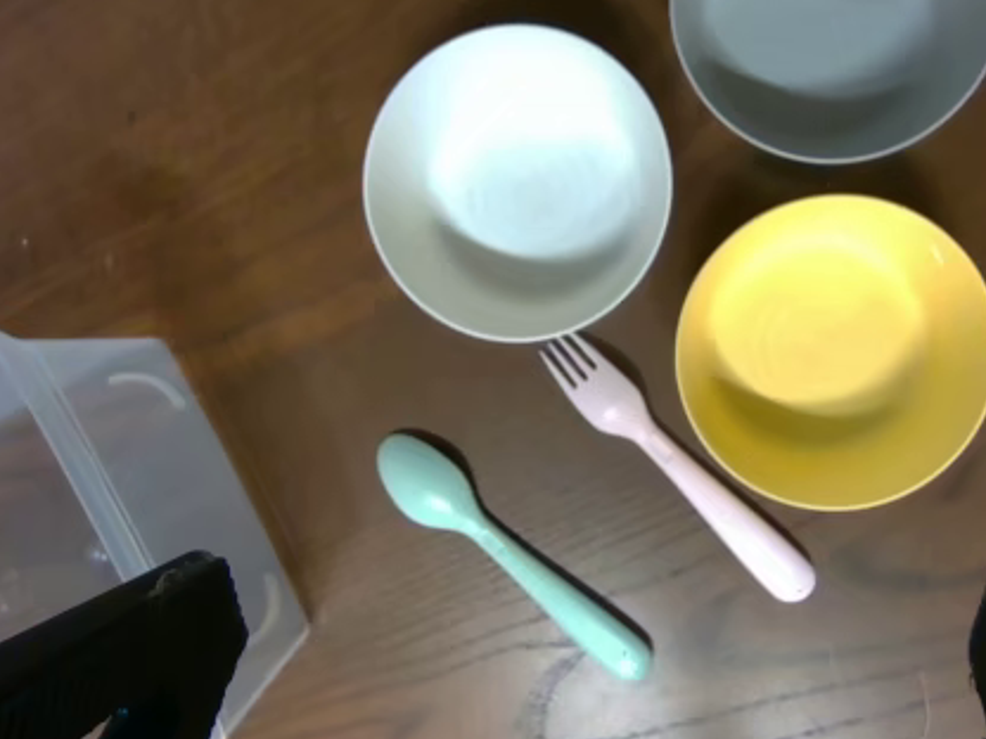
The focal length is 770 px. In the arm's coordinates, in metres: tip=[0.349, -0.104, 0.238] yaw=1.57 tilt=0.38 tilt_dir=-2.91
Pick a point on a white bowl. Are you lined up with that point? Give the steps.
White bowl: pixel (520, 150)
Where the gripper would land: (650, 388)
Error right in the picture ~ -0.057 m
Error up in the picture ~ 0.105 m
Picture right, in the arm's axes = (cos(yaw), sin(yaw)) = (cos(1.57), sin(1.57)) = (0.001, 1.000)
Picture up, in the arm's axes = (-sin(yaw), cos(yaw)) = (-1.000, 0.001)
Move = error right * picture right + error up * picture up = -0.057 * (0.001, 1.000) + 0.105 * (-1.000, 0.001) = (-0.105, -0.057) m
New position = tip + move = (0.349, -0.104) + (-0.105, -0.057) = (0.244, -0.161) m
Length of the move = sqrt((-0.105)**2 + (-0.057)**2) = 0.119 m
Lined up (within 0.02 m)? 0.119 >= 0.02, so no
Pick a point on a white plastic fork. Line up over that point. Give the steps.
White plastic fork: pixel (598, 392)
Where the gripper would land: (650, 388)
Error right in the picture ~ -0.022 m
Error up in the picture ~ 0.000 m
Picture right, in the arm's axes = (cos(yaw), sin(yaw)) = (cos(1.57), sin(1.57)) = (0.001, 1.000)
Picture up, in the arm's axes = (-sin(yaw), cos(yaw)) = (-1.000, 0.001)
Move = error right * picture right + error up * picture up = -0.022 * (0.001, 1.000) + 0.000 * (-1.000, 0.001) = (0.000, -0.022) m
New position = tip + move = (0.349, -0.104) + (0.000, -0.022) = (0.349, -0.126) m
Length of the move = sqrt(0.000**2 + (-0.022)**2) = 0.022 m
Lined up before moving (within 0.02 m)? 0.022 >= 0.02, so no
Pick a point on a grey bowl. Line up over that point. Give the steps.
Grey bowl: pixel (835, 15)
Where the gripper would land: (650, 388)
Error right in the picture ~ 0.076 m
Error up in the picture ~ 0.158 m
Picture right, in the arm's axes = (cos(yaw), sin(yaw)) = (cos(1.57), sin(1.57)) = (0.001, 1.000)
Picture up, in the arm's axes = (-sin(yaw), cos(yaw)) = (-1.000, 0.001)
Move = error right * picture right + error up * picture up = 0.076 * (0.001, 1.000) + 0.158 * (-1.000, 0.001) = (-0.158, 0.076) m
New position = tip + move = (0.349, -0.104) + (-0.158, 0.076) = (0.191, -0.028) m
Length of the move = sqrt((-0.158)**2 + 0.076**2) = 0.175 m
Lined up before moving (within 0.02 m)? 0.175 >= 0.02, so no
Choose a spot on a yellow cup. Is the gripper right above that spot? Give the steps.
Yellow cup: pixel (835, 337)
Where the gripper would land: (650, 388)
Error right in the picture ~ 0.079 m
Error up in the picture ~ 0.024 m
Picture right, in the arm's axes = (cos(yaw), sin(yaw)) = (cos(1.57), sin(1.57)) = (0.001, 1.000)
Picture up, in the arm's axes = (-sin(yaw), cos(yaw)) = (-1.000, 0.001)
Move = error right * picture right + error up * picture up = 0.079 * (0.001, 1.000) + 0.024 * (-1.000, 0.001) = (-0.024, 0.079) m
New position = tip + move = (0.349, -0.104) + (-0.024, 0.079) = (0.325, -0.025) m
Length of the move = sqrt((-0.024)**2 + 0.079**2) = 0.083 m
Lined up (within 0.02 m)? 0.083 >= 0.02, so no
